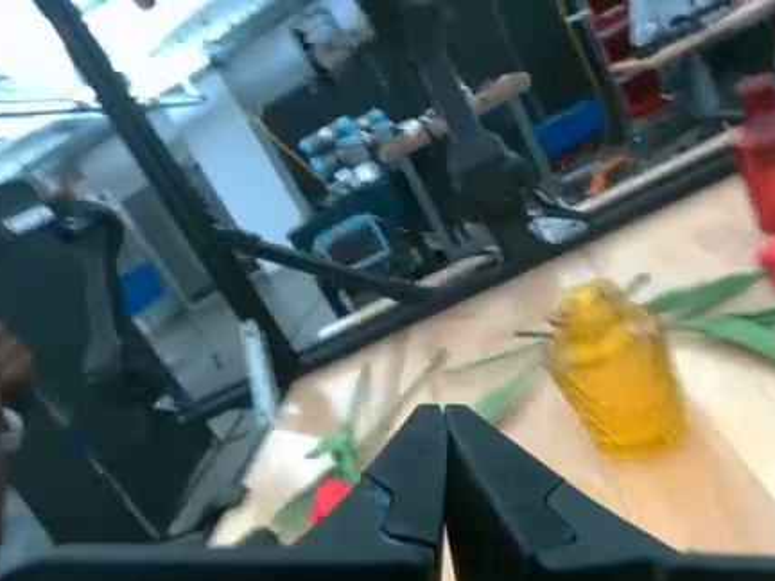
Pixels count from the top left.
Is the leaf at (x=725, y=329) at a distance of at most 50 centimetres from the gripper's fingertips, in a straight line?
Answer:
yes
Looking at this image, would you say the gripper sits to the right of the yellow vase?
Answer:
no
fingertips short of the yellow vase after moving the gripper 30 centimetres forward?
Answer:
no
